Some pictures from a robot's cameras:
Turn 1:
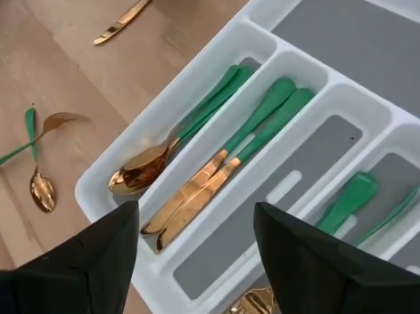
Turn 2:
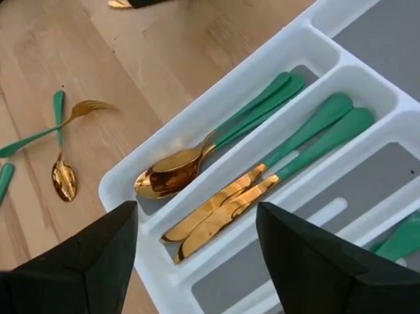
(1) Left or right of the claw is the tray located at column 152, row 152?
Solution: left
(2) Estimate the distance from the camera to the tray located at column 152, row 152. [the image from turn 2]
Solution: 29.6cm
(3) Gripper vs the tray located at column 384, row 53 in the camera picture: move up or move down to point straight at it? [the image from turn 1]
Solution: up
